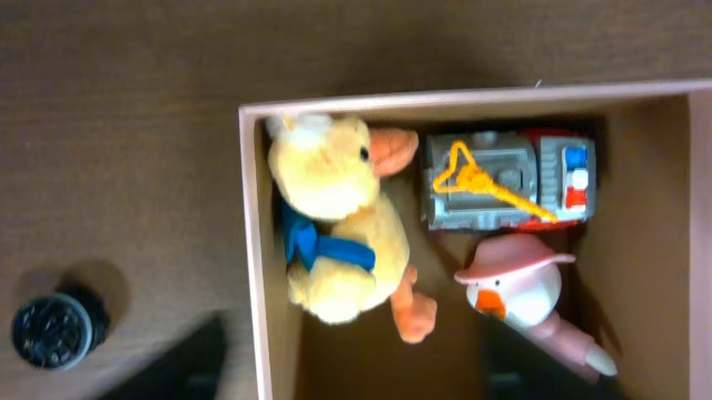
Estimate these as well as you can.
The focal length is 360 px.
Edge to edge, how wide is the grey toy machine? Roughly is fine.
2 in
how long is the grey toy machine
[A] 5 in
[B] 3 in
[B]
The yellow plush duck at <332, 157> to the grey toy machine at <537, 162>, how far?
[A] 2 in
[B] 4 in
[B]
In this picture, how far from the camera is the yellow plush duck?
[A] 3 in
[B] 6 in
[B]
How far into the scene is the grey toy machine, counting from the camera? Roughly is fine.
7 in
